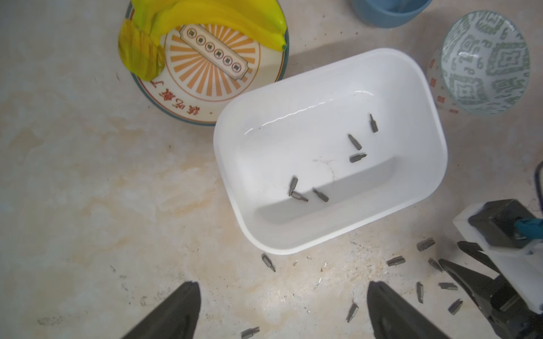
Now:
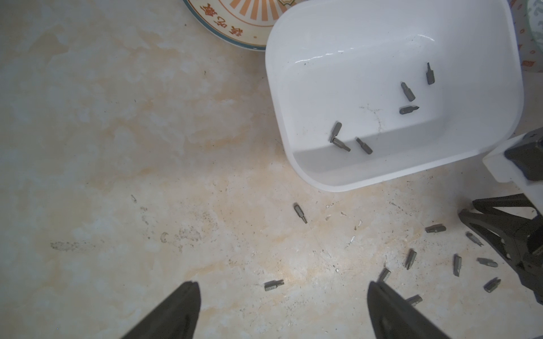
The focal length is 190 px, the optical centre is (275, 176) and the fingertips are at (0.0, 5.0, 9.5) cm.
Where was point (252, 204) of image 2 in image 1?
[224, 260]
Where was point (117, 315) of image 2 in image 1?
out of view
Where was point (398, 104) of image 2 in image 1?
[348, 153]
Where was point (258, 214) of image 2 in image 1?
[230, 268]
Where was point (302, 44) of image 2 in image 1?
[252, 117]
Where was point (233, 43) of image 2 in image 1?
[190, 122]
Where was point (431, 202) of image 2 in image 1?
[390, 237]
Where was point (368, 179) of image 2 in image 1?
[327, 234]
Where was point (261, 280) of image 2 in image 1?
[238, 330]
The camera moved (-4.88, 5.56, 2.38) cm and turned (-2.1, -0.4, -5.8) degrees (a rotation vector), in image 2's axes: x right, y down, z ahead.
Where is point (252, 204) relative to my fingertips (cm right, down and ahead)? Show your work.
In image 1: (224, 260)
Lens distortion: small, but non-square pixels can throw off triangulation
Estimated depth ≈ 23.4 cm
Right of the camera ≈ -2.8 cm
Down from the camera ≈ 3.3 cm
Offset = (right, down, depth) − fingertips = (-2.8, 3.3, 23.4) − (0.0, 5.0, 9.5) = (-2.8, -1.7, 13.9) cm
Would the fingertips close on that exact spot? no
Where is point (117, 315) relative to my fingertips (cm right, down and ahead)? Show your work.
In image 1: out of view, so can't triangulate
Estimated depth ≈ 22.6 cm
Right of the camera ≈ -19.0 cm
Down from the camera ≈ 15.5 cm
Offset = (right, down, depth) − fingertips = (-19.0, 15.5, 22.6) − (0.0, 5.0, 9.5) = (-19.0, 10.5, 13.1) cm
Would the fingertips close on that exact spot? no
